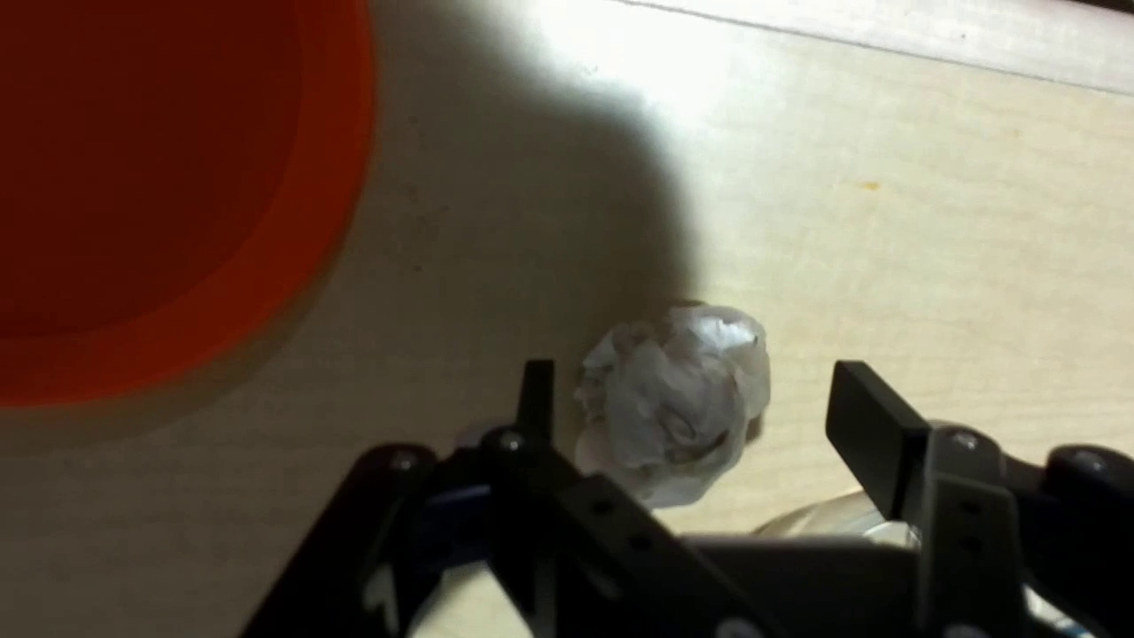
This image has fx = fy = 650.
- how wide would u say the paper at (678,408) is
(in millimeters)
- approx. 54 mm
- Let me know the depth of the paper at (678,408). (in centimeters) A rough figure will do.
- approx. 17 cm
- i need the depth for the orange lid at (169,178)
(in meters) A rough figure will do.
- approx. 0.15 m
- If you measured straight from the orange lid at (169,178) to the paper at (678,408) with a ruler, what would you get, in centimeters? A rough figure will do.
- approx. 13 cm
